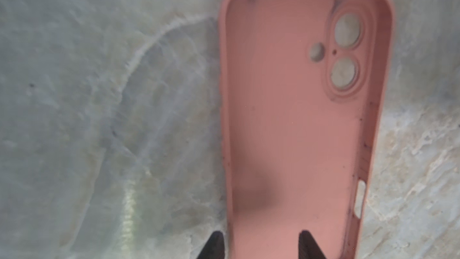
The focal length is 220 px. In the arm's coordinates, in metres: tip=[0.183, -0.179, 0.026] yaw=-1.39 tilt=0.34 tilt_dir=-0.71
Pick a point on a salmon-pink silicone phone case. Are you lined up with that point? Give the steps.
Salmon-pink silicone phone case: at (301, 127)
Going straight down, the gripper lands at: (248, 215)
Offset right in the image ≈ 0.027 m
Offset up in the image ≈ 0.042 m
Image right, in the arm's axes = (cos(yaw), sin(yaw)) = (cos(-1.39), sin(-1.39)) = (0.180, -0.984)
Image up, in the arm's axes = (-sin(yaw), cos(yaw)) = (0.984, 0.180)
Move = offset right × image right + offset up × image up = 0.027 × (0.180, -0.984) + 0.042 × (0.984, 0.180) = (0.046, -0.019) m
New position = tip + move = (0.183, -0.179) + (0.046, -0.019) = (0.229, -0.198) m
Distance to move = √(0.046² + (-0.019)²) = 0.050 m
Lined up (within 0.02 m)? 0.050 ≥ 0.02, so no
